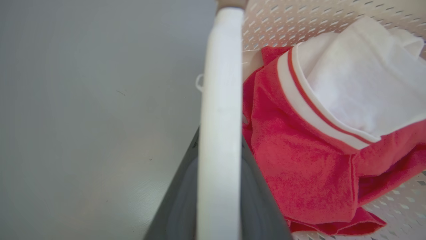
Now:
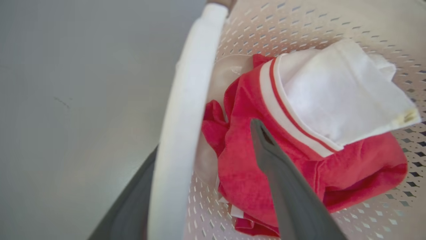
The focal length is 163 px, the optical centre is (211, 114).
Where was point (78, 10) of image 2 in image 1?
[134, 44]
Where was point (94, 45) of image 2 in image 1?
[143, 62]
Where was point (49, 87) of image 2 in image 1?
[120, 86]
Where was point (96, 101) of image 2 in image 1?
[145, 93]
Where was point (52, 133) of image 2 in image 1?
[121, 113]
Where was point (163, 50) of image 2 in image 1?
[181, 61]
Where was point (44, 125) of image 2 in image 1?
[116, 109]
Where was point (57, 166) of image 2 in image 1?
[123, 133]
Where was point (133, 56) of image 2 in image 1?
[164, 66]
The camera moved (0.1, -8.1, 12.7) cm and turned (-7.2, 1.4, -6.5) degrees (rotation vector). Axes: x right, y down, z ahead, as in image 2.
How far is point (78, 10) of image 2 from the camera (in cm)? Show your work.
Same point in image 1: (134, 44)
Lens distortion: too large to triangulate
Estimated depth ≈ 16.4 cm
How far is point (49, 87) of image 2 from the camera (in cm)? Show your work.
Same point in image 1: (120, 86)
Lens distortion: too large to triangulate
Estimated depth ≈ 16.6 cm
